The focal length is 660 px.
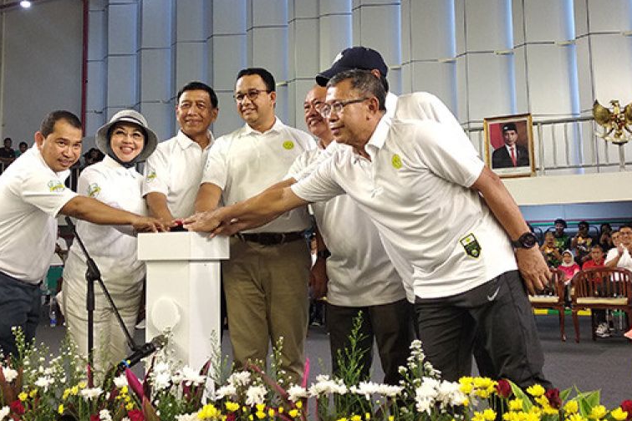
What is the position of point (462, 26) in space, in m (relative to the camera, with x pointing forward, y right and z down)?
(11.35, 2.46, -3.11)

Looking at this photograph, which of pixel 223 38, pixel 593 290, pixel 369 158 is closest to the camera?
pixel 369 158

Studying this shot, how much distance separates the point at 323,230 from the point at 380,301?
13.7 inches

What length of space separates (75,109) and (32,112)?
45.4 inches

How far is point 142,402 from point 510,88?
419 inches

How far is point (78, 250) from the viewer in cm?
261

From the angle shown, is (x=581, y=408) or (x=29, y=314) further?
(x=29, y=314)

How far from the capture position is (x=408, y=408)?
1.46 meters

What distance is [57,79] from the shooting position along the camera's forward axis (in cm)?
1468

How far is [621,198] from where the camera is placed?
8.56 m

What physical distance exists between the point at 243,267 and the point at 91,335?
591 millimetres

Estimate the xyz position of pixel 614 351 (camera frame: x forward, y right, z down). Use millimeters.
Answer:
(5949, 2582, 1226)

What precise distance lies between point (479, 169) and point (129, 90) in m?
12.9

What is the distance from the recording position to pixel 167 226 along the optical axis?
220 cm

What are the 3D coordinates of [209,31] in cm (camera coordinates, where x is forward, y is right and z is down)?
(1336, -218, -365)

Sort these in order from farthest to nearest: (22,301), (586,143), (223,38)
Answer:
1. (223,38)
2. (586,143)
3. (22,301)

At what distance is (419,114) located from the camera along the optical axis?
224cm

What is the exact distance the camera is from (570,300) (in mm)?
6932

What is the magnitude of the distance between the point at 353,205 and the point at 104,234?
103 cm

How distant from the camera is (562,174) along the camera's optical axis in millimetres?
10498

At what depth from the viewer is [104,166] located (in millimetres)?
2750

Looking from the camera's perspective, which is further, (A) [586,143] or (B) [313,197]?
(A) [586,143]

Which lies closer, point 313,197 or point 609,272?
point 313,197
